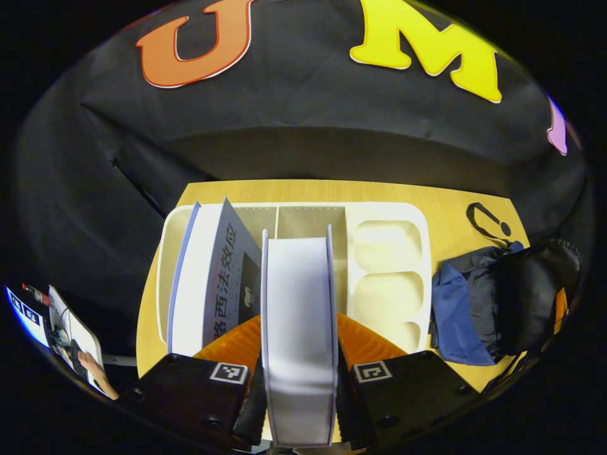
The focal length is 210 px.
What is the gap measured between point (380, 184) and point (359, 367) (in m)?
0.508

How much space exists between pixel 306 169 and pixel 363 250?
0.321 m

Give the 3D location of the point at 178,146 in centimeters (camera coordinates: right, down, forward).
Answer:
(-31.5, -23.4, 40.5)

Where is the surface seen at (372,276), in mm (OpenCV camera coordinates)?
(80, 64, 217)

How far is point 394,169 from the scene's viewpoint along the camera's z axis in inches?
17.48

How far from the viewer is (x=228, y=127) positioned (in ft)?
1.208

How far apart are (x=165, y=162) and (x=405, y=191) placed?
68.1cm

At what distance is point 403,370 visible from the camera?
0.173 feet

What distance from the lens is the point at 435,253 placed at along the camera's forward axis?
0.386 meters

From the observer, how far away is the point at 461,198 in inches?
18.20

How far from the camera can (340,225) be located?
0.840 ft

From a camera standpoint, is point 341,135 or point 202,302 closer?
point 202,302

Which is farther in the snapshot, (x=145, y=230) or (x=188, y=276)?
(x=145, y=230)

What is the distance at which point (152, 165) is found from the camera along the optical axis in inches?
18.69

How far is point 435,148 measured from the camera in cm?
35.2

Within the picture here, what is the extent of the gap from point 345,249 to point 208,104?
1.344 ft

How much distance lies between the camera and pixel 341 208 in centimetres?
24.0

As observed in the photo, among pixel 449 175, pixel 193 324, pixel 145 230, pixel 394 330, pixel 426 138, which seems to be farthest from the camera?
pixel 145 230

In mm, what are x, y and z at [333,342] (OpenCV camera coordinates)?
(15, 65, 85)

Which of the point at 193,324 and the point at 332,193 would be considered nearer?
the point at 193,324

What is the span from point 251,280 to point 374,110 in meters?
0.391

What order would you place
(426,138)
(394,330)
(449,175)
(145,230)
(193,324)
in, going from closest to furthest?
1. (193,324)
2. (394,330)
3. (426,138)
4. (449,175)
5. (145,230)

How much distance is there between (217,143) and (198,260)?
38.2 centimetres
